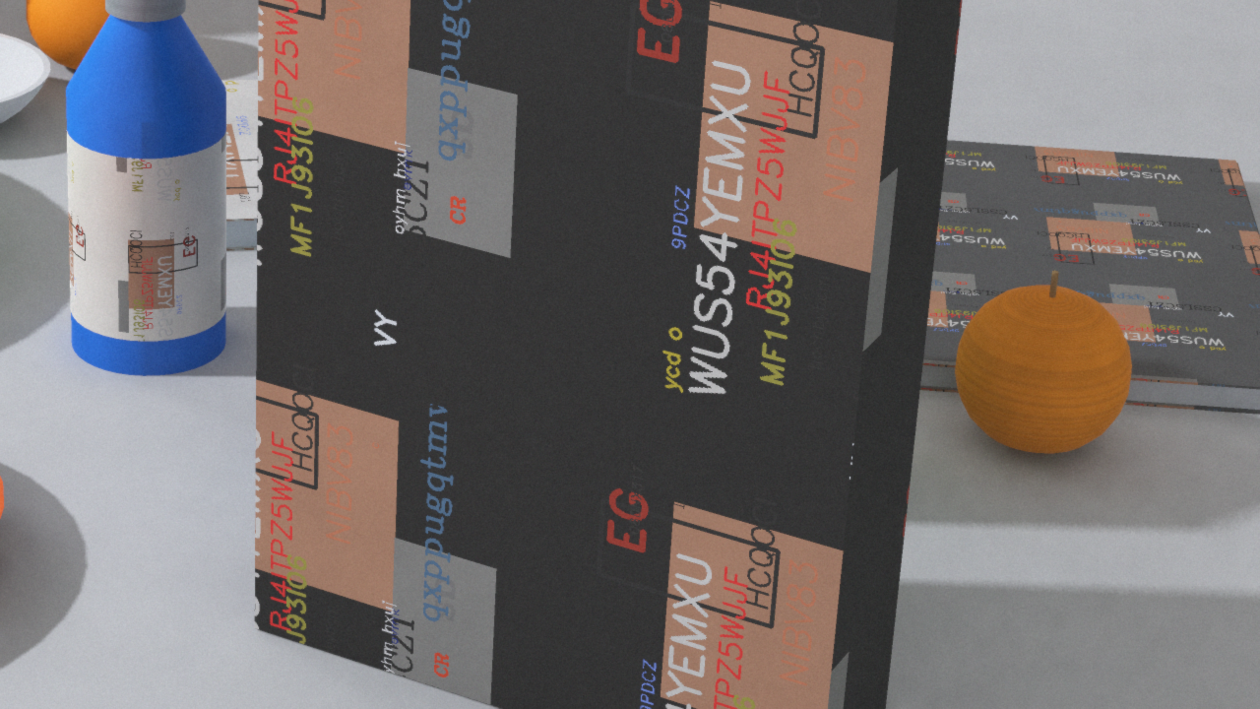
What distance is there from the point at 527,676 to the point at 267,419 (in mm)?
119

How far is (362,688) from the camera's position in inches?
42.40

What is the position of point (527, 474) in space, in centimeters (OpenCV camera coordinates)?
(-3.2, 3.7, 102.8)

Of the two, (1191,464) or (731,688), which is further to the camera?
(1191,464)

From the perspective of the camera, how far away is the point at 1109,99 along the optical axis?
1.580 m

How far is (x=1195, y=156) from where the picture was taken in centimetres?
152.3

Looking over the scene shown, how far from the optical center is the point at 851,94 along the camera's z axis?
0.924 meters

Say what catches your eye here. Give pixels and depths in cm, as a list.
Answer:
- bottle (147, 195): 123.2 cm

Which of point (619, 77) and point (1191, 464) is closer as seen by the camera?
point (619, 77)

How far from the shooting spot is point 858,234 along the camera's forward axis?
3.087 feet

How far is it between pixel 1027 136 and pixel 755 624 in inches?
22.57

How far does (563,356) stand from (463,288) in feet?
0.126

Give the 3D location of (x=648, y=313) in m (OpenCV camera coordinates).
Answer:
(0.005, -0.012, 0.984)

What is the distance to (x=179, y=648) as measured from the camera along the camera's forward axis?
3.585 feet

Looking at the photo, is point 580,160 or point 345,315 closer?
point 580,160

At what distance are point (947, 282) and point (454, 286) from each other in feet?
1.280

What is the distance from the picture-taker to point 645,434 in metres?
1.002

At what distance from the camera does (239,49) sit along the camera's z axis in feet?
5.164
